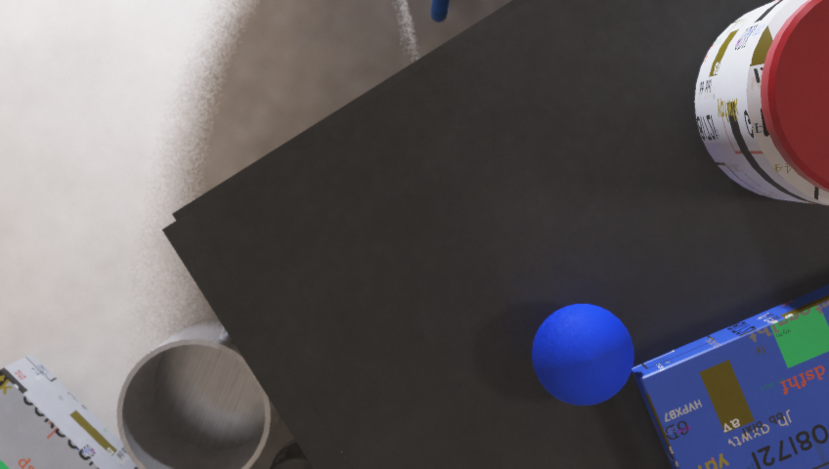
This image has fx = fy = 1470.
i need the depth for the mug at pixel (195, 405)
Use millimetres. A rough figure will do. 925
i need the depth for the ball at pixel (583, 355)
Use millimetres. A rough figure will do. 596
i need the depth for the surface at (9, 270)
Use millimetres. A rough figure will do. 925
